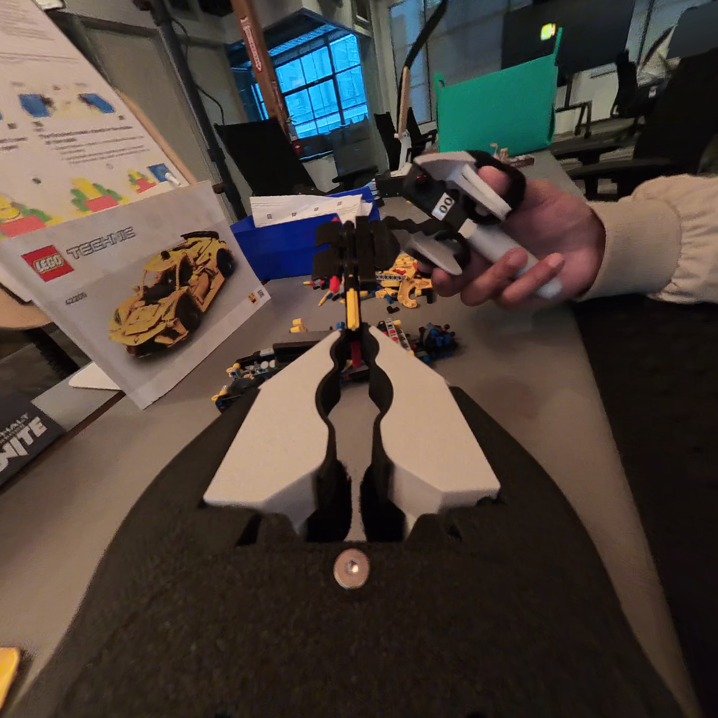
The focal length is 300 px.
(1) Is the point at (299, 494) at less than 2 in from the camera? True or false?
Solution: false
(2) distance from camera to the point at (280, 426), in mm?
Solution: The camera is 82 mm from the point at (280, 426).
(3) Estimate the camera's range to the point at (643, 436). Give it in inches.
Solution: Around 6.9 in.
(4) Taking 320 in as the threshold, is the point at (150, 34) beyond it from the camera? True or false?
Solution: false
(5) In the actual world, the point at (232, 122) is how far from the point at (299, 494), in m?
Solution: Best guess: 6.436 m.
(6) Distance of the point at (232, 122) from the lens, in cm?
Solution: The point at (232, 122) sits about 483.3 cm away.
